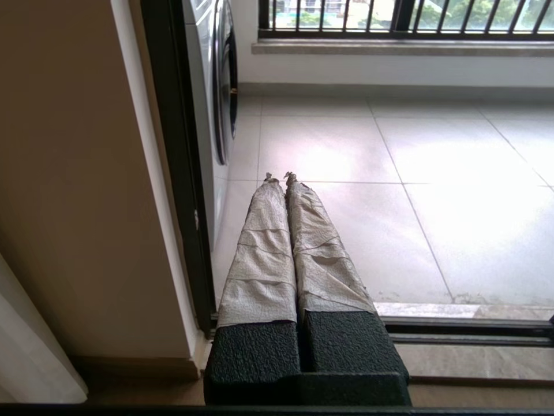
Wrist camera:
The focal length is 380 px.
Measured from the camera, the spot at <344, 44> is 207 cm away.
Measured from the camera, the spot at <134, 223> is 56 cm away.
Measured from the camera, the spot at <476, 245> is 135 cm away.
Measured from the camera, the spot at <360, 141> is 181 cm away.
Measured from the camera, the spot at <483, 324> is 103 cm away.
